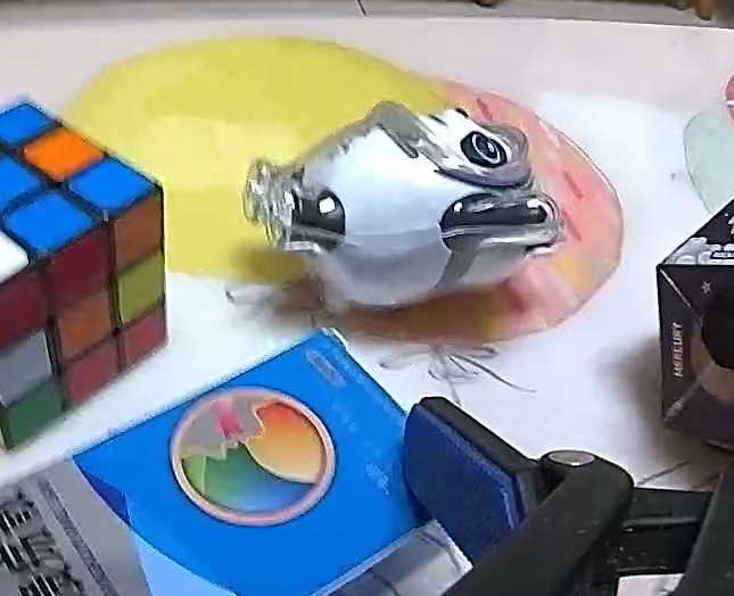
Estimate the distance between the camera and the spot at pixel x=683, y=203. Use a full sentence. -> The z-distance from the camera to the spot at pixel x=683, y=203 is 28.7 cm.
Estimate the distance between the camera and the spot at pixel x=280, y=300. Use a full sentence. -> The z-distance from the camera to the spot at pixel x=280, y=300 is 23.1 cm.
Estimate the distance between the camera and the spot at pixel x=237, y=102. Use a full sentence. -> The z-distance from the camera to the spot at pixel x=237, y=102 is 29.3 cm.
Estimate the distance between the camera and the spot at pixel x=88, y=389. Use a full sentence. -> The z-distance from the camera to the spot at pixel x=88, y=389 is 19.8 cm.
Estimate the distance between the camera and the spot at pixel x=727, y=378. Use a full sentence. -> The z-distance from the camera to the spot at pixel x=727, y=378 is 19.8 cm.
Estimate the distance between the camera and the spot at pixel x=553, y=355. Use a full sentence. -> The z-distance from the camera to the spot at pixel x=553, y=355 is 23.0 cm.
What distance separates the spot at pixel x=502, y=39 from the camera? Use a full sentence. -> The z-distance from the camera to the spot at pixel x=502, y=39 is 35.3 cm.
